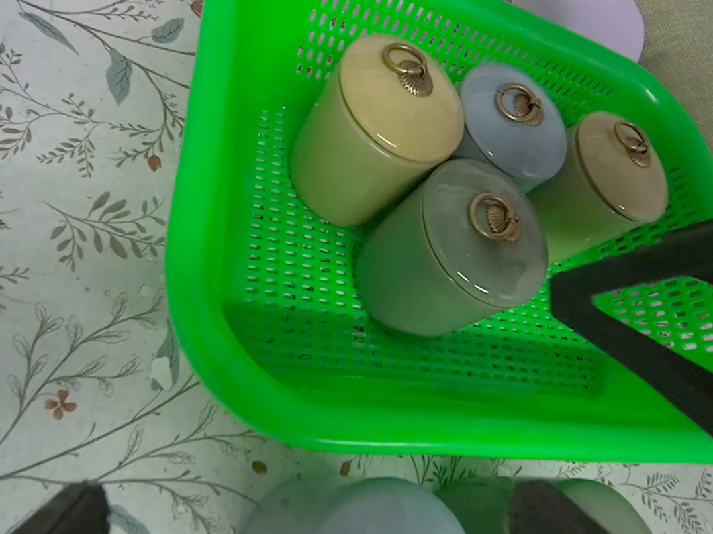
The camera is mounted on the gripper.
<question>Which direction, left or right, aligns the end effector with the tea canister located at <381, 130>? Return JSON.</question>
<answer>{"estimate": "right"}</answer>
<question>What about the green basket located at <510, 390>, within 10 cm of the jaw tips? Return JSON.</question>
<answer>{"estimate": false}</answer>
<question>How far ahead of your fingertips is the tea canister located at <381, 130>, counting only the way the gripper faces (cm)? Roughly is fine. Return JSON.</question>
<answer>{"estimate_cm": 17}</answer>
